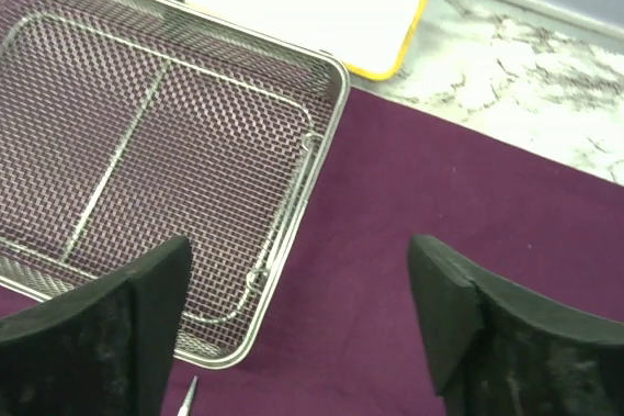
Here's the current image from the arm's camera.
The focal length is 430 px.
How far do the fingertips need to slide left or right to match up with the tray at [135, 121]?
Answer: 15.8 centimeters left
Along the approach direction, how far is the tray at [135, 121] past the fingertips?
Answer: roughly 22.1 centimeters
